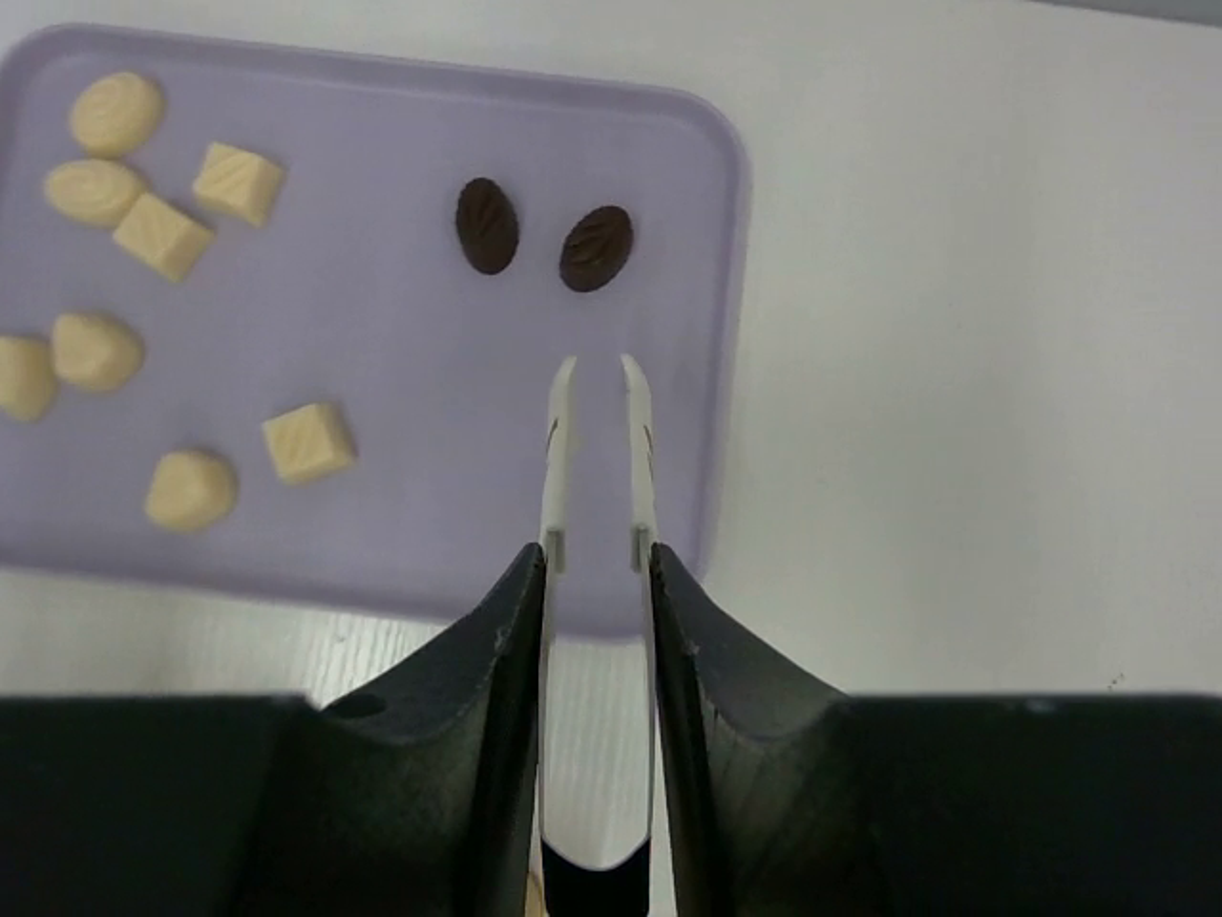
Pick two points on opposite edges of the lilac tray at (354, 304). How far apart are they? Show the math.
Real span ≈ 22.5 cm
Edges: (324, 603), (383, 60)
Span in the image = √((383 - 324)² + (603 - 60)²) = 546 px
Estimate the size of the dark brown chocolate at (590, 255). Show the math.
Real span ≈ 3.6 cm
Edges: (564, 282), (629, 217)
Span in the image = √((629 - 564)² + (282 - 217)²) = 92 px
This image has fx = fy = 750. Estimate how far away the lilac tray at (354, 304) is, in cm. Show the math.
Depth = focal length × real span / span in the image = 750 × 22.5 / 546 = 30.9 cm
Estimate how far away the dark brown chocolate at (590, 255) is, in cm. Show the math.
Depth = focal length × real span / span in the image = 750 × 3.6 / 92 = 29.3 cm
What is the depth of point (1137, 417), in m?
0.300
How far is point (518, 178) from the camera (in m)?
0.308
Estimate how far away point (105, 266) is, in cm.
30.4
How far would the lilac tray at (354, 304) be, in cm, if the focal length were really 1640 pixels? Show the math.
Depth = focal length × real span / span in the image = 1640 × 22.5 / 546 = 67.6 cm
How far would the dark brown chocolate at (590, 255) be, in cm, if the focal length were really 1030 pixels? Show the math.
Depth = focal length × real span / span in the image = 1030 × 3.6 / 92 = 40.3 cm
